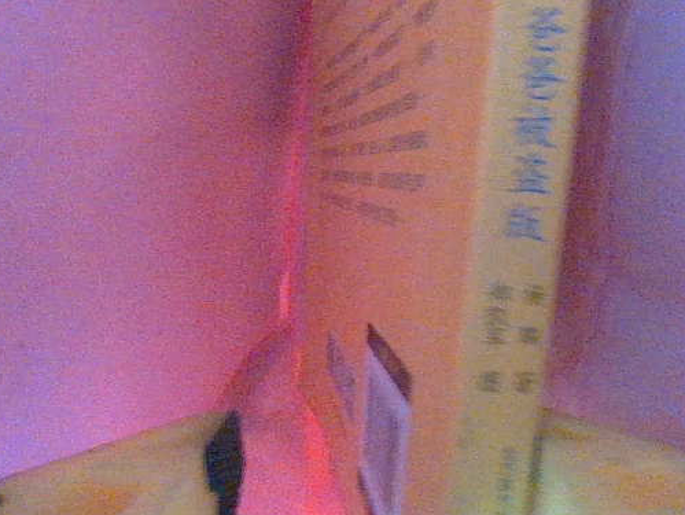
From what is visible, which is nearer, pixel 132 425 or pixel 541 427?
pixel 541 427

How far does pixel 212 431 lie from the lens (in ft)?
0.27

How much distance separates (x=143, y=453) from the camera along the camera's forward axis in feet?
0.25

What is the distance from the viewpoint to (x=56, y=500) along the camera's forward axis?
0.07m

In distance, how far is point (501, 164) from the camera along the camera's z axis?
6.4 centimetres

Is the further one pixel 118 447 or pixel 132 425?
pixel 132 425

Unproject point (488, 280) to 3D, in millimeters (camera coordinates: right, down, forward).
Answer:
(18, 3, 66)

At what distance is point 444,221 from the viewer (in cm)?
7.3

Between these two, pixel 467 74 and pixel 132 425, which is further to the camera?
pixel 132 425

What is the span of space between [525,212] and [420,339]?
2.6 cm

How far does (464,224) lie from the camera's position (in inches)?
2.65

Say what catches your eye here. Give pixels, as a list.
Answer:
- yellow book (441,175)

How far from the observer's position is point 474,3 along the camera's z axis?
6.6cm

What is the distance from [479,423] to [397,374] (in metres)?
0.02

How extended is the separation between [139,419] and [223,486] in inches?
3.90

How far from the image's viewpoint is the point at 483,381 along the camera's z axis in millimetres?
68

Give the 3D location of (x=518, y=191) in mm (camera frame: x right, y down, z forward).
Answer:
(21, -8, 64)

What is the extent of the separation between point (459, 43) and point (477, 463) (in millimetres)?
54
